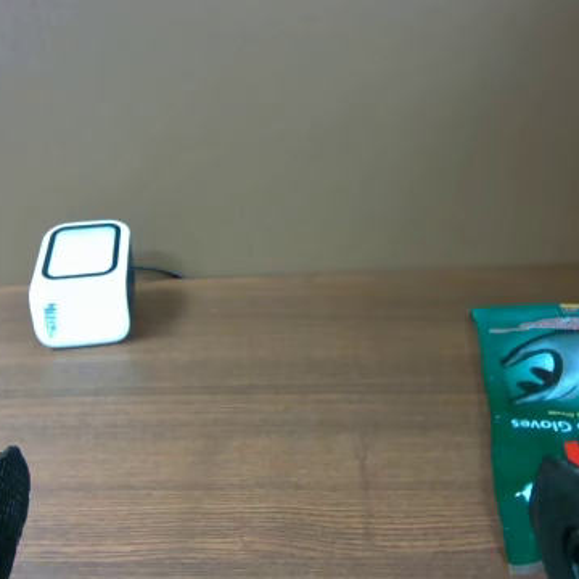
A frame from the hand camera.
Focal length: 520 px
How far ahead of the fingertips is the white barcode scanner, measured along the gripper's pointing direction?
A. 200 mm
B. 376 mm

B

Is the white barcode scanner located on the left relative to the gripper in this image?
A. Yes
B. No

A

